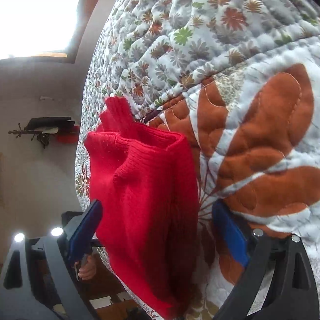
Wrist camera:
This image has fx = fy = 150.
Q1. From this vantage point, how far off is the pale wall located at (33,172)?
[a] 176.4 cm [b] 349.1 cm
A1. [a] 176.4 cm

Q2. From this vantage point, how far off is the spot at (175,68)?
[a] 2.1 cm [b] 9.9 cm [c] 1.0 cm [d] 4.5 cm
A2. [b] 9.9 cm

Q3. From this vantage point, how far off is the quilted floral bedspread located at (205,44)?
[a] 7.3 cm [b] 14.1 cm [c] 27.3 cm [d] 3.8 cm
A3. [a] 7.3 cm

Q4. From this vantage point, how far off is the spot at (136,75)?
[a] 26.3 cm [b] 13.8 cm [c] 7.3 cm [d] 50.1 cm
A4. [b] 13.8 cm

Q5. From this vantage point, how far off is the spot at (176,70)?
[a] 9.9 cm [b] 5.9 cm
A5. [a] 9.9 cm

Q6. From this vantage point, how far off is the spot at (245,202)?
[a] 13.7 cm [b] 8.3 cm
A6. [b] 8.3 cm

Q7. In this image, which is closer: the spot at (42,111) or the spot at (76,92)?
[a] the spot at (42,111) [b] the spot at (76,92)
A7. [a] the spot at (42,111)

